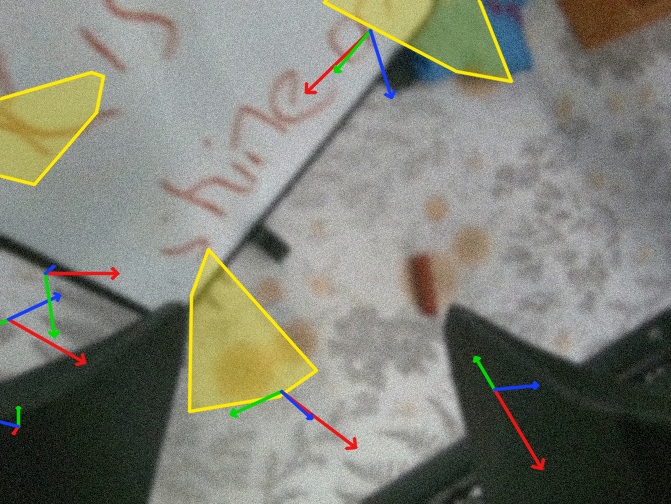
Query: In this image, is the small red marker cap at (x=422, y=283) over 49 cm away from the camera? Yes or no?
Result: No.
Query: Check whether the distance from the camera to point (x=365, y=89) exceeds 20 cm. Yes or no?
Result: Yes.
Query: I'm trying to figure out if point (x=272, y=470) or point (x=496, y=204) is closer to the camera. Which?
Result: Point (x=272, y=470) is in front.
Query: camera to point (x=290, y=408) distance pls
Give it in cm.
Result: About 30.5 cm.
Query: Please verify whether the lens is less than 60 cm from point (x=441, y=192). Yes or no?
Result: Yes.
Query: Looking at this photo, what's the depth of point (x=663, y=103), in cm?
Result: Depth: 37.8 cm.
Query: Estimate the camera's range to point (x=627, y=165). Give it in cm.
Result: It's 36.5 cm away.
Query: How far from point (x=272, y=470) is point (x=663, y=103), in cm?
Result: The distance is about 42.1 cm.
